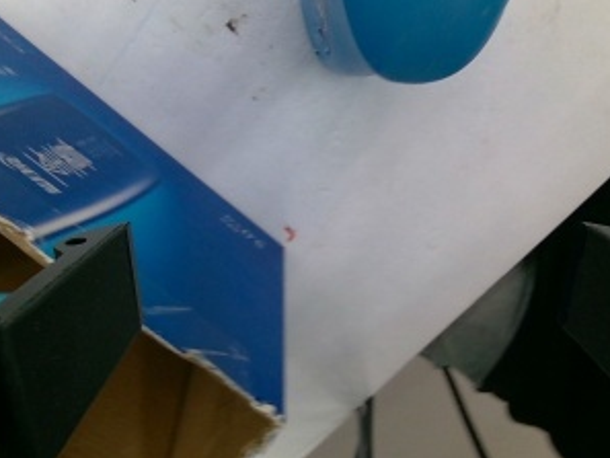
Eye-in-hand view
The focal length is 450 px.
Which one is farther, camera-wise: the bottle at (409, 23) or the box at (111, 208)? box
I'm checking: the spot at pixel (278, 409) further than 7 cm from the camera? yes
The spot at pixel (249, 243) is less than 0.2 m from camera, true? no
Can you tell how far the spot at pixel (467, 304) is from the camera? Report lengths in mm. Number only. 341
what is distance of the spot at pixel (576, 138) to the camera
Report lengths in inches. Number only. 11.8
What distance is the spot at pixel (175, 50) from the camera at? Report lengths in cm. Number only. 26.5
